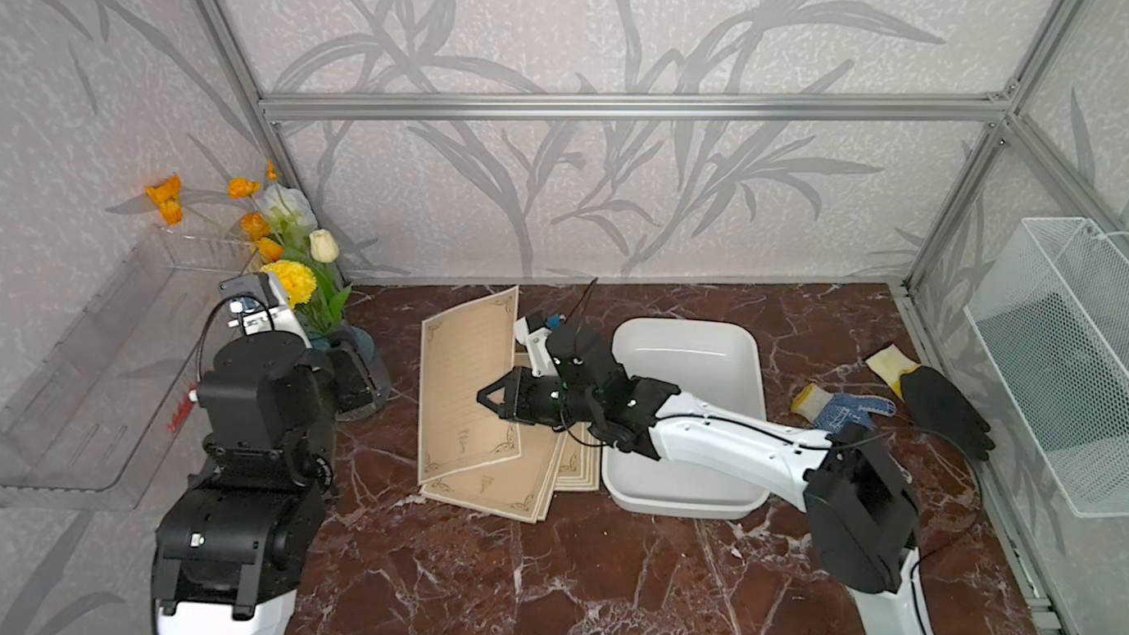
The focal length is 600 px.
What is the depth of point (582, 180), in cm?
109.1
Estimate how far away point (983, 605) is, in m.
0.840
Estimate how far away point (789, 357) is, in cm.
111.4
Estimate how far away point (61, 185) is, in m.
0.639
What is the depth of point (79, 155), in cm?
65.9
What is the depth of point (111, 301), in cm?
69.9
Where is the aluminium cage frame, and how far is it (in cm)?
(1004, 111), 95.7 cm
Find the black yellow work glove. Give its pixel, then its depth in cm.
(954, 426), 100.6 cm
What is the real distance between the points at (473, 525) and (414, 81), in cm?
69.5
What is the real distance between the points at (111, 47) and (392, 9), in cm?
34.4
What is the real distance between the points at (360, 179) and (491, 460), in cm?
61.5
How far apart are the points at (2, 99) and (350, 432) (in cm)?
60.5
